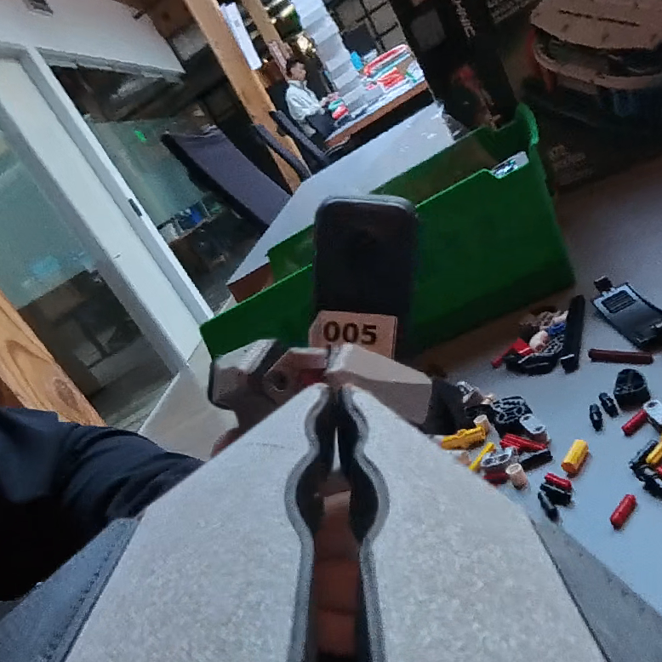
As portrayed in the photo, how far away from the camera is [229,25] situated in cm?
523.4

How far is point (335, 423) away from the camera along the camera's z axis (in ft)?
0.422

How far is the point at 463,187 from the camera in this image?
0.478 m

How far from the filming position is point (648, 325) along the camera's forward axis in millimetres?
385

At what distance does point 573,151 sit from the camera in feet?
2.277

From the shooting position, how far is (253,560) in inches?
3.34

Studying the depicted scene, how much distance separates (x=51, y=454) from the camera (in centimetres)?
44.7
